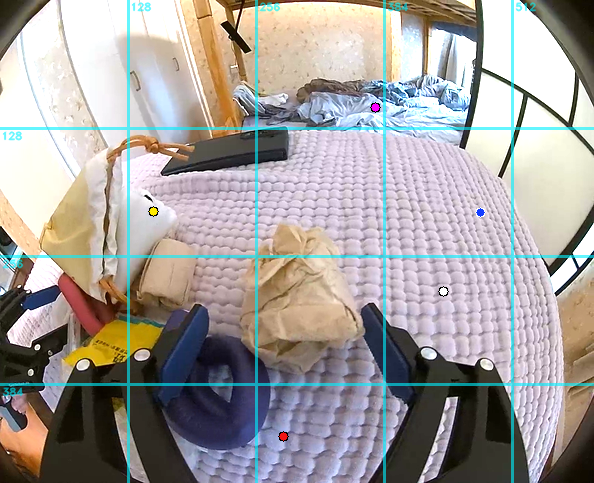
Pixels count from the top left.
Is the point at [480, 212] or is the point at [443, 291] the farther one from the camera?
The point at [480, 212]
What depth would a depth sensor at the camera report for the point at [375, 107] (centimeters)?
120.0 cm
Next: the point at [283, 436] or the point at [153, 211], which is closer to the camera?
The point at [283, 436]
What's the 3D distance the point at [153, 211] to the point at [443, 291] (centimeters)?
20.9 cm
